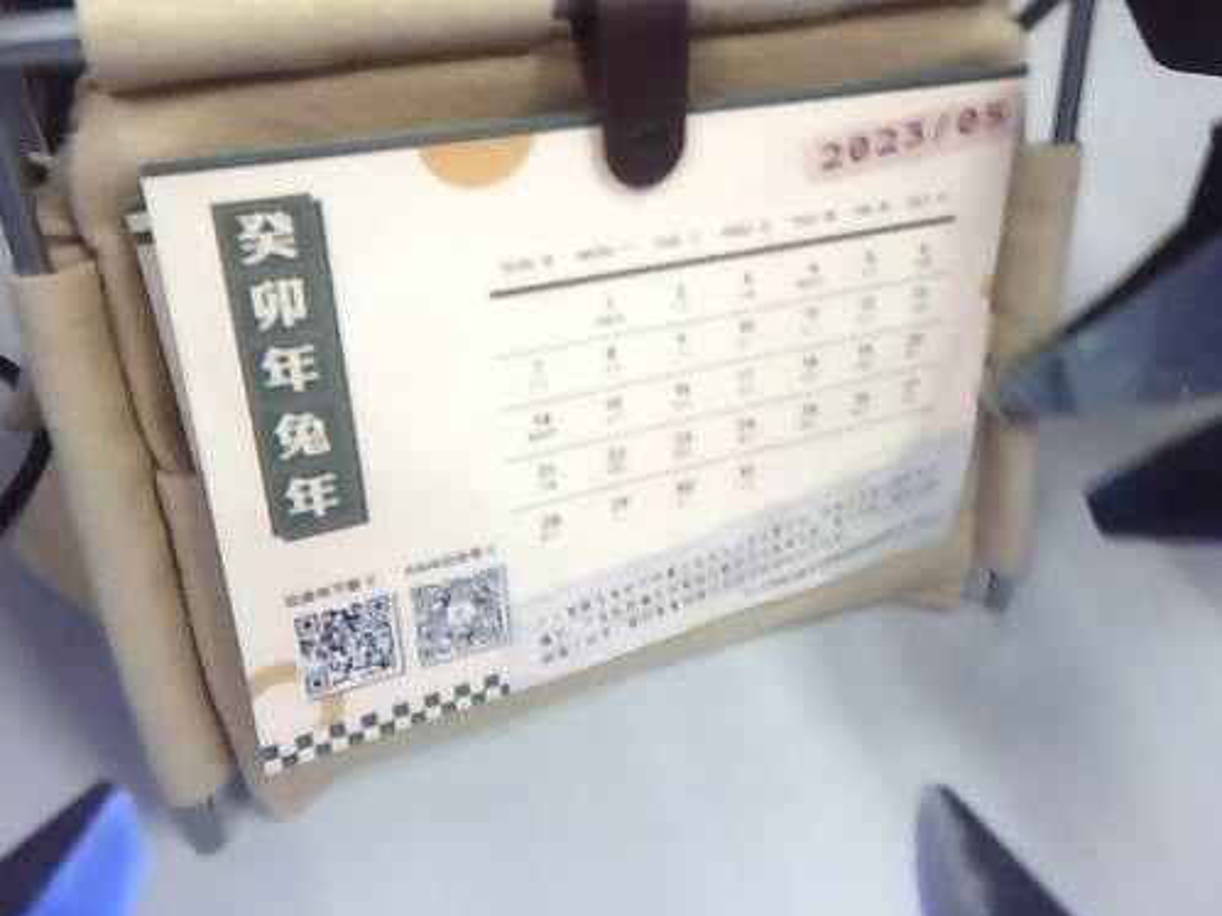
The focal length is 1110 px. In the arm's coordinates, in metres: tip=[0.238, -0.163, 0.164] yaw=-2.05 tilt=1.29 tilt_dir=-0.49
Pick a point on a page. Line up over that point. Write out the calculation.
Page: at (608, 400)
Going straight down, the gripper lands: below the picture
Error right in the picture ≈ 0.008 m
Error up in the picture ≈ 0.099 m
Picture right, in the arm's axes = (cos(yaw), sin(yaw)) = (cos(-2.05), sin(-2.05)) = (-0.461, -0.887)
Picture up, in the arm's axes = (-sin(yaw), cos(yaw)) = (0.887, -0.461)
Move = error right × picture right + error up × picture up = 0.008 × (-0.461, -0.887) + 0.099 × (0.887, -0.461) = (0.084, -0.053) m
New position = tip + move = (0.238, -0.163) + (0.084, -0.053) = (0.322, -0.216) m
Distance to move = √(0.084² + (-0.053)²) = 0.099 m
Lined up to begin with (within 0.02 m)? 0.099 ≥ 0.02, so no
